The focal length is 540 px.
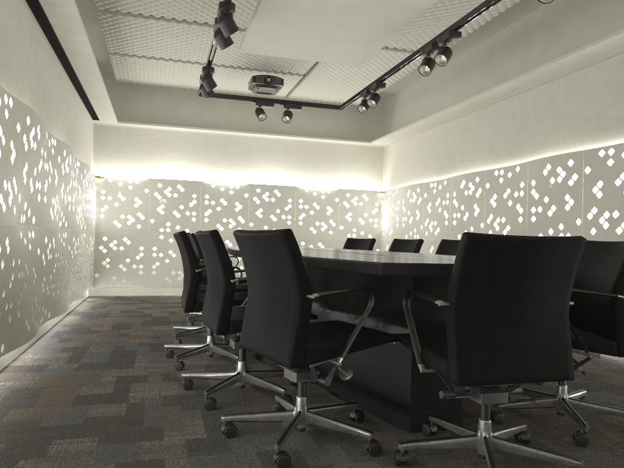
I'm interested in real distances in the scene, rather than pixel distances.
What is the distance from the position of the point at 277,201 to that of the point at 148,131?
5.82 ft

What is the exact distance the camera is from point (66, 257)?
440 centimetres

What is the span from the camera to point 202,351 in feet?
10.1

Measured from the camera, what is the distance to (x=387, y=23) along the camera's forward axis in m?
3.53

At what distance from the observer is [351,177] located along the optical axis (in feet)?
23.9

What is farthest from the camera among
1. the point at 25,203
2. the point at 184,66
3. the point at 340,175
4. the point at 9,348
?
the point at 340,175

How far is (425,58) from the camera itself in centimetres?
372

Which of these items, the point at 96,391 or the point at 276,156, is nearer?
the point at 96,391

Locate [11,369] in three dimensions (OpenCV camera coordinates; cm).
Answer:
(-158, 71, 284)

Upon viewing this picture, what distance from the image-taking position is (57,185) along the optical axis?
3889 millimetres

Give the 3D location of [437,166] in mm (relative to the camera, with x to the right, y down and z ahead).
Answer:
(1381, -749, 5960)

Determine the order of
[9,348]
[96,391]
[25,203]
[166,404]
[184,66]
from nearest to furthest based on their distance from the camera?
[166,404] < [96,391] < [9,348] < [25,203] < [184,66]

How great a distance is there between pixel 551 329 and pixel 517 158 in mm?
3272

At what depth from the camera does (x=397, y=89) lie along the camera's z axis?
686cm

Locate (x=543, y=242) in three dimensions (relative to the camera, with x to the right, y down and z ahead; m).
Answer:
(0.67, 0.03, 1.56)

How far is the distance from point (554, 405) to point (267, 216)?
16.2ft

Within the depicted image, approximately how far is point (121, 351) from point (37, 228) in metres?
0.92

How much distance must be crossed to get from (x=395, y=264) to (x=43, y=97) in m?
3.00

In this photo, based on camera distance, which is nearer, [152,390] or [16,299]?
[152,390]

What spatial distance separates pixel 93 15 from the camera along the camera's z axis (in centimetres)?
481

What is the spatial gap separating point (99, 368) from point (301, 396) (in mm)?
1470

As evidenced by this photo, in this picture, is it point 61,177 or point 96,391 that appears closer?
point 96,391

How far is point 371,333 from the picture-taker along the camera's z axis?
77.4 inches
